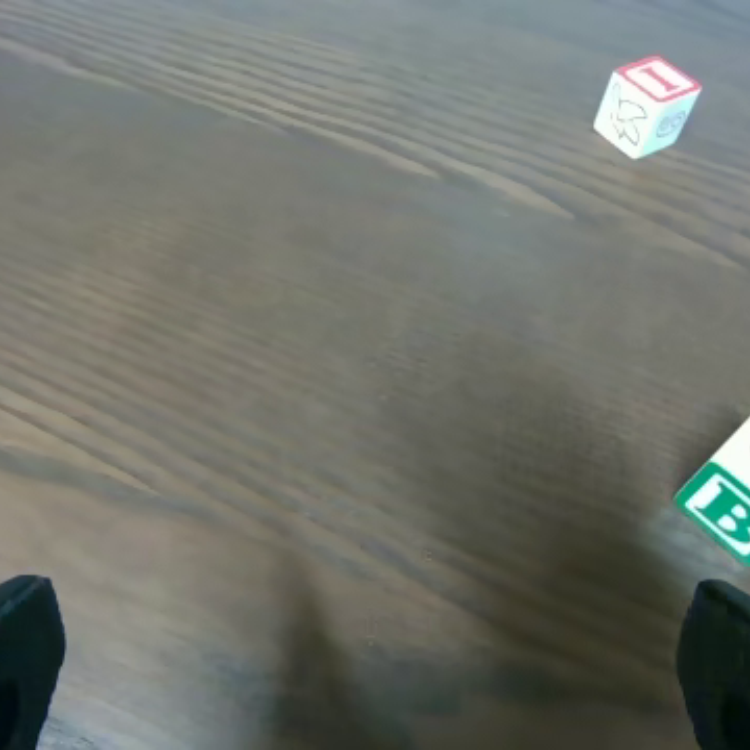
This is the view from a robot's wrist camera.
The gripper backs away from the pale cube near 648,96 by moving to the left.
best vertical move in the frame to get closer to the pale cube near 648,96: up
